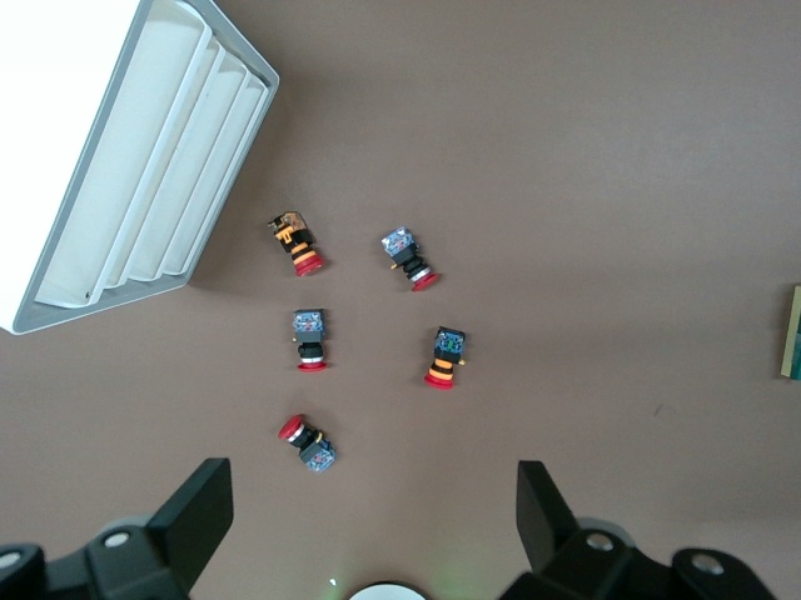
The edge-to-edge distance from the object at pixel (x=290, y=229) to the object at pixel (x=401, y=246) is 77 mm.
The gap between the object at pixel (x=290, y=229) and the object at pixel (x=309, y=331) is 44 mm.
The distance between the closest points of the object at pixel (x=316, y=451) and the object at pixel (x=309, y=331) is 68 mm.
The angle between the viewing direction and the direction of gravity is 9 deg.
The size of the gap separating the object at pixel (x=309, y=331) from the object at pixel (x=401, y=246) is 107 mm.
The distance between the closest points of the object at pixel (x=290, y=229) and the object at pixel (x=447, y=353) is 165 mm.
